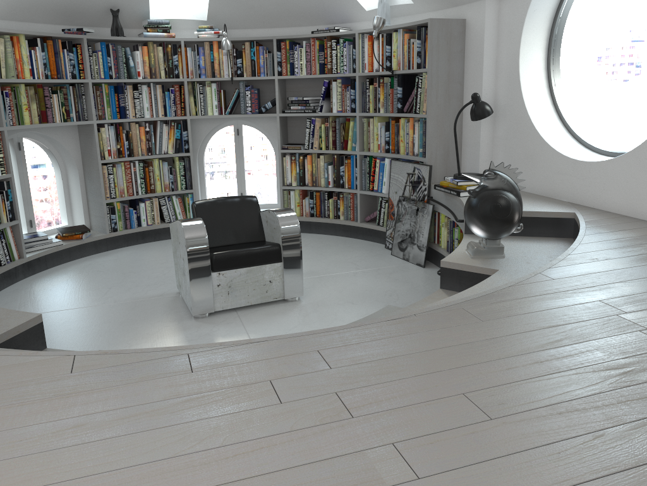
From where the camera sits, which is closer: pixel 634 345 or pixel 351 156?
pixel 634 345

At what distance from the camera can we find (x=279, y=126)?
5901 mm

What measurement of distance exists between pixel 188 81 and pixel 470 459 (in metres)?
5.30

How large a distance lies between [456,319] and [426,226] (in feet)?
9.36

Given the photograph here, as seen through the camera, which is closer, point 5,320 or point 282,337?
point 282,337

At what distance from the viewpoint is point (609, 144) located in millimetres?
21213

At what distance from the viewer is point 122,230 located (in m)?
5.70

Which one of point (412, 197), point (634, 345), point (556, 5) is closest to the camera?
point (634, 345)

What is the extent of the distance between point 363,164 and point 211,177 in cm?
2550

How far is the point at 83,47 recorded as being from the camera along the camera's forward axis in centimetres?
517

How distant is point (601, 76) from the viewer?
29.5 metres

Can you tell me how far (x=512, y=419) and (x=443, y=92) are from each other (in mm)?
3773

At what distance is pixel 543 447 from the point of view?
128 centimetres

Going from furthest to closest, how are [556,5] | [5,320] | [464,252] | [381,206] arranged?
[381,206] → [556,5] → [464,252] → [5,320]

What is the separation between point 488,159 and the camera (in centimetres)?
473

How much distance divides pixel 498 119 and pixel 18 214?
409 centimetres

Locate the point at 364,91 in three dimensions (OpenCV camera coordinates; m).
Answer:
(0.40, -1.31, 5.47)

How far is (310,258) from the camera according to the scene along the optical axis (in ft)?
17.0

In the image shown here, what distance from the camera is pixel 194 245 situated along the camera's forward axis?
12.2 feet

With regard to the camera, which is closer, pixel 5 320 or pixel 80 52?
pixel 5 320

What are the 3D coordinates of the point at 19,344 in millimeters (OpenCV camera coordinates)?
(-1357, 528, 2503)

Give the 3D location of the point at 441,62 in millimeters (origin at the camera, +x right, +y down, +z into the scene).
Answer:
(987, -1370, 4689)

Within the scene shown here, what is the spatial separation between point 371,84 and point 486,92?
128 cm
